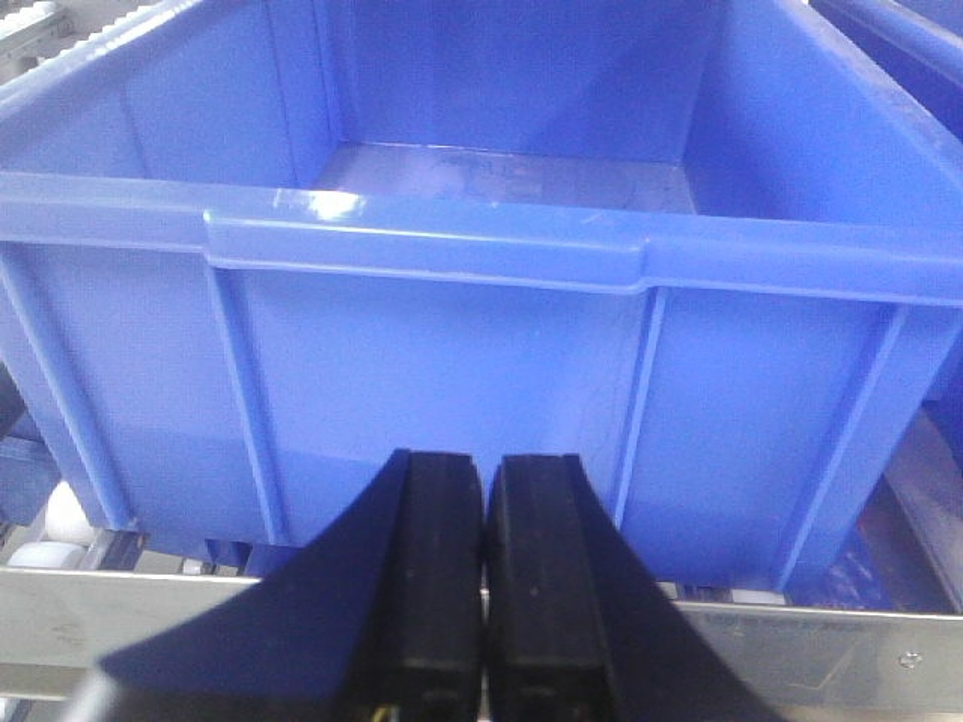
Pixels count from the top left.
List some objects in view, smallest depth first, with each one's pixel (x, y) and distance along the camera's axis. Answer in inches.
1. blue plastic bin: [707, 254], 7.8 in
2. blue plastic bin: [918, 42], 15.3 in

